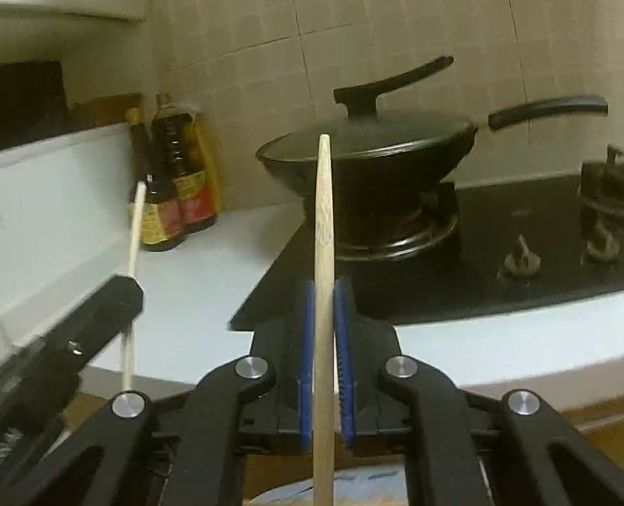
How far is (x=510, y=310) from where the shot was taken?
33.4 centimetres

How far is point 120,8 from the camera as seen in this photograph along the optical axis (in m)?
0.669

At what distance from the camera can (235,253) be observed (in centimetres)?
63.1

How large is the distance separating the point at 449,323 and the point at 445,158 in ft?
0.684

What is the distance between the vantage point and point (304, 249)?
1.900 ft

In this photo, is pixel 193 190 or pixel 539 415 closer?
pixel 539 415

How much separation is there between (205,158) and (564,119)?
2.563 feet

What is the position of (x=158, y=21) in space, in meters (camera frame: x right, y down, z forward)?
(-0.378, -0.541, 0.775)

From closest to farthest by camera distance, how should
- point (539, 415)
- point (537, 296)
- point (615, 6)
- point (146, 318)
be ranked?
point (539, 415) < point (537, 296) < point (146, 318) < point (615, 6)

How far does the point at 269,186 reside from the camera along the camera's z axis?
884 millimetres

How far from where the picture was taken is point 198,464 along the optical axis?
5.8 centimetres

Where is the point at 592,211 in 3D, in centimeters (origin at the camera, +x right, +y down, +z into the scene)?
(40.4, -4.5, 46.3)

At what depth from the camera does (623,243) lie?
14.31 inches

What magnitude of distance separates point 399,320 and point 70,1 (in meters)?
0.779

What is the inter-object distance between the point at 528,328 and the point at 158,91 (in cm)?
89.0

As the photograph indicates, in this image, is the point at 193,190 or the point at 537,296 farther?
the point at 193,190

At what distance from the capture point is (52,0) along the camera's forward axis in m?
0.488

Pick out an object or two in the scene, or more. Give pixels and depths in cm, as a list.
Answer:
- black gas hob (552, 254): 39.4 cm
